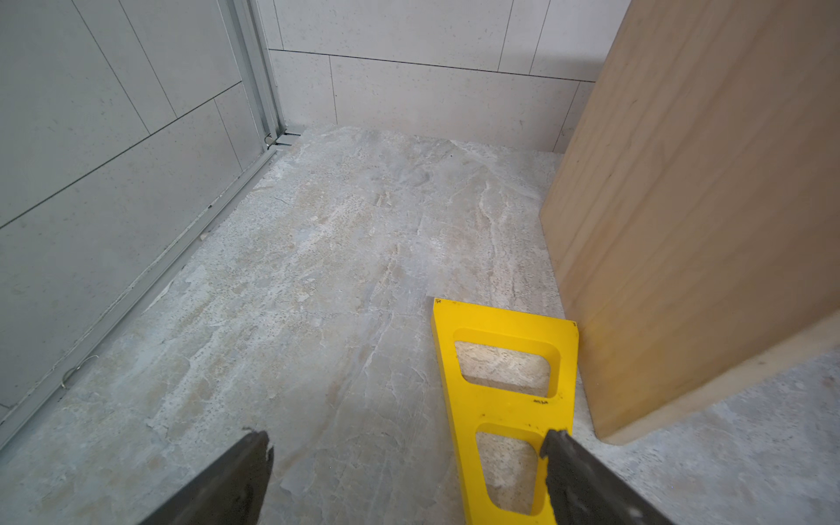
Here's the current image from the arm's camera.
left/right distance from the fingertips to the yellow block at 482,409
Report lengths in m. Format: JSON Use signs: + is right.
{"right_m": 0.040}
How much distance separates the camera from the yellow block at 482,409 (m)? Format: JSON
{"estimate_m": 0.157}
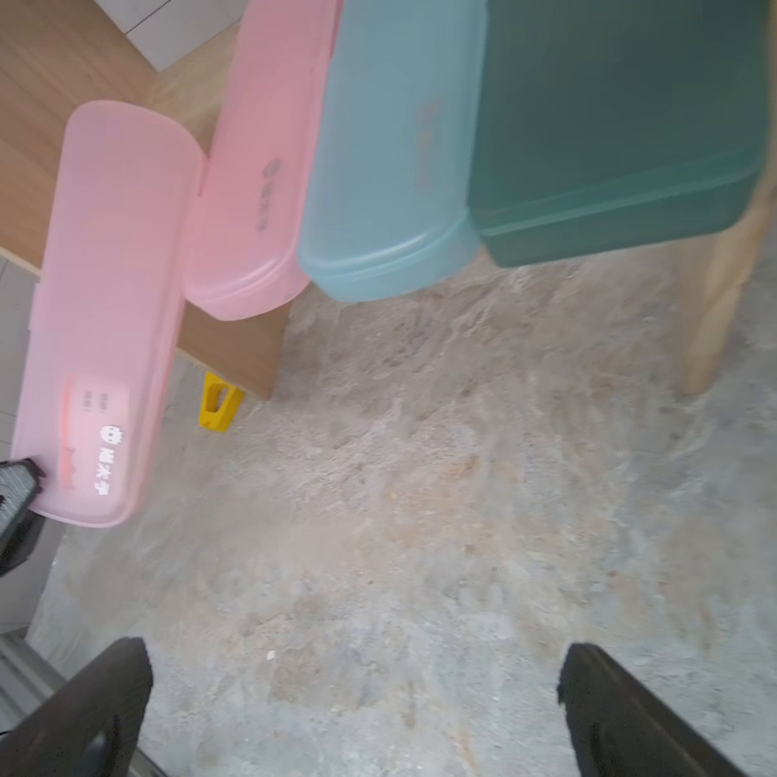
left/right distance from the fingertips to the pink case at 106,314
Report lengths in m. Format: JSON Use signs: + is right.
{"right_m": -0.137}
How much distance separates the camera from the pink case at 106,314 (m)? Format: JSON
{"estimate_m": 0.237}
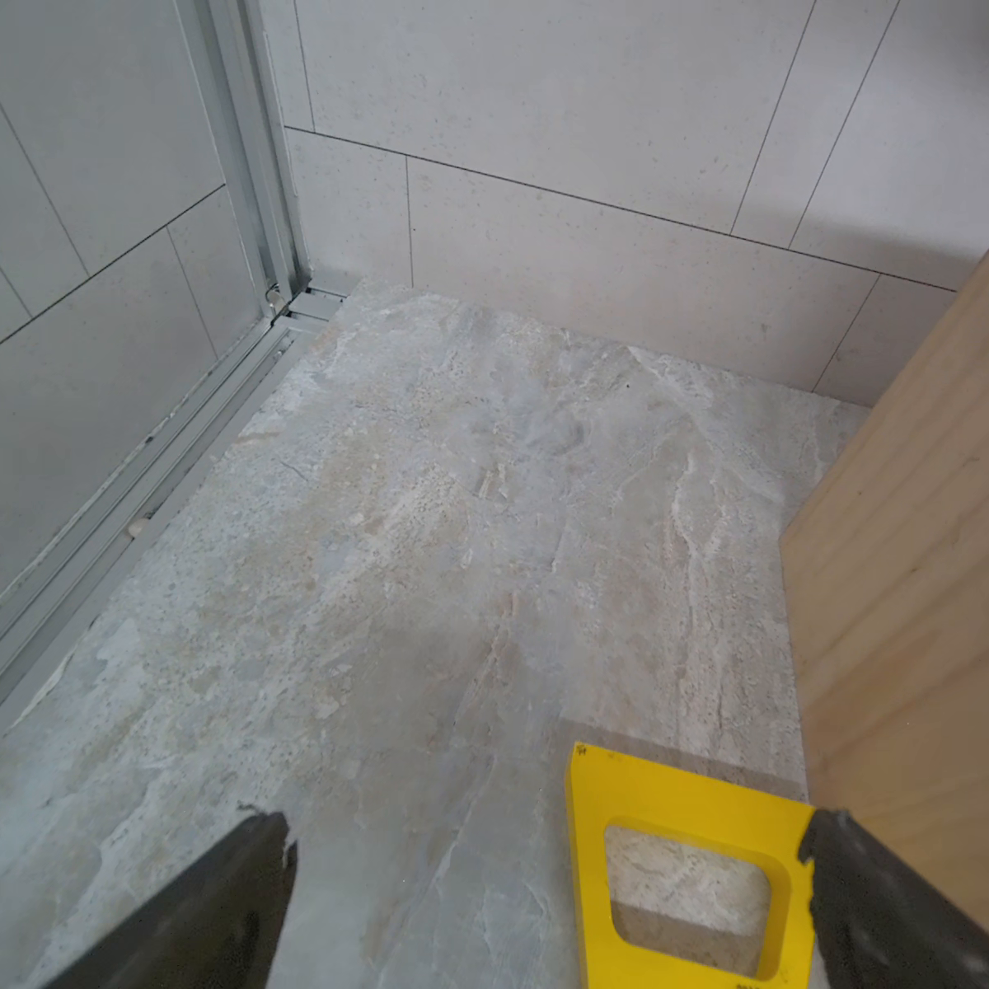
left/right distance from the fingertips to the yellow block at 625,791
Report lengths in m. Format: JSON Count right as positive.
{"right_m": 0.027}
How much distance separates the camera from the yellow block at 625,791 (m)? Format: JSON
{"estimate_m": 0.200}
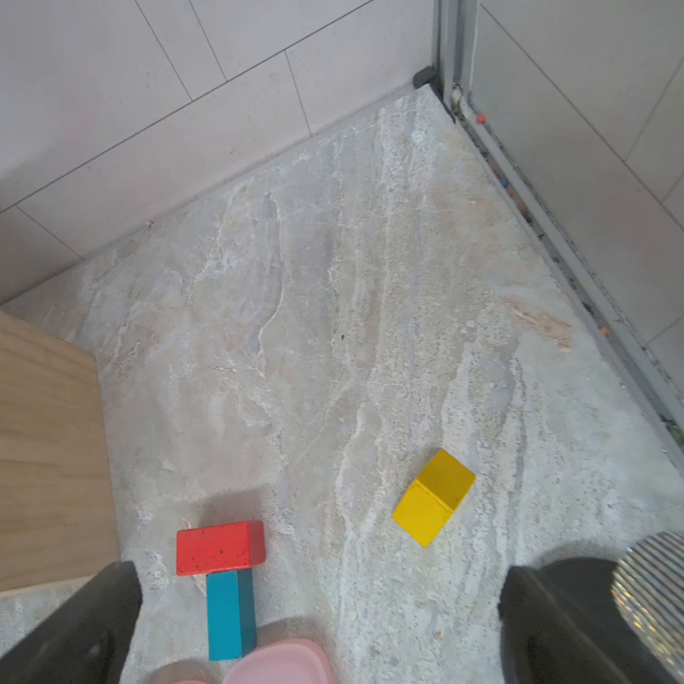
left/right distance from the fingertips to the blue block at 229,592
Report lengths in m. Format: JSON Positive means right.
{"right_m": -0.064}
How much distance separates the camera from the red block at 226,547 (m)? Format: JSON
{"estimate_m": 0.273}
